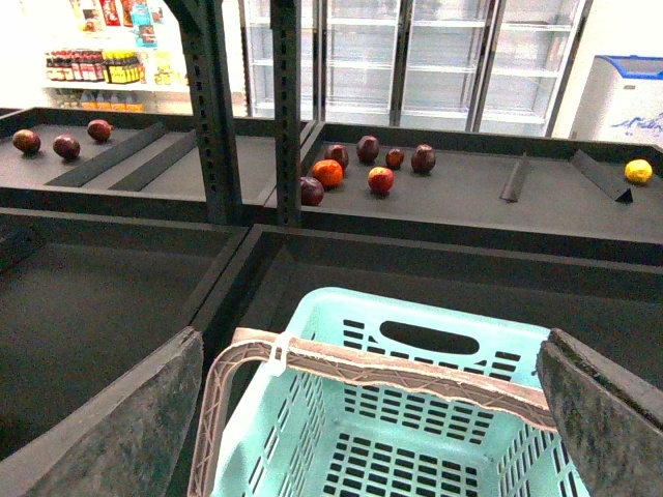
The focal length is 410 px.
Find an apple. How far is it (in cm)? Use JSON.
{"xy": [382, 181], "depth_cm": 122.1}
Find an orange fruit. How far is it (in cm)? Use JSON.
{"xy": [328, 172], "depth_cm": 118.2}
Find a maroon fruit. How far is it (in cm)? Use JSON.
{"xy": [312, 191], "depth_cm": 104.3}
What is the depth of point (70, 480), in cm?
5.7
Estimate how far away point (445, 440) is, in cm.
52.1
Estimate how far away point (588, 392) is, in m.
0.081
